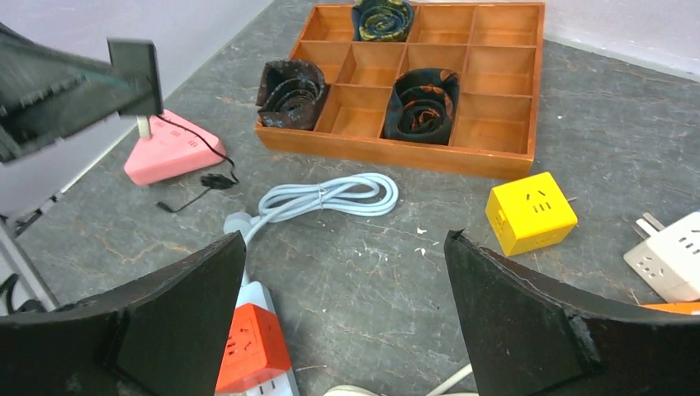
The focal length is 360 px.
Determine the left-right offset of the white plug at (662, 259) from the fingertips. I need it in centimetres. right: 27.5 cm
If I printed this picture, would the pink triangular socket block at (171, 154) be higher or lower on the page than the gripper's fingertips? higher
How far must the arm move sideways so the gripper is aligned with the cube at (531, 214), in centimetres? right: 17.5 cm
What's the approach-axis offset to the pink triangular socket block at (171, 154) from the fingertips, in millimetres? 283 mm
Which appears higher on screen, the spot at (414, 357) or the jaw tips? the jaw tips
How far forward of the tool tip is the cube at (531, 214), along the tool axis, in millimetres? 120 mm
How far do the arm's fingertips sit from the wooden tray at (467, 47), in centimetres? 41.7 cm
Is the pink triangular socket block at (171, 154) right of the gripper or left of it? left
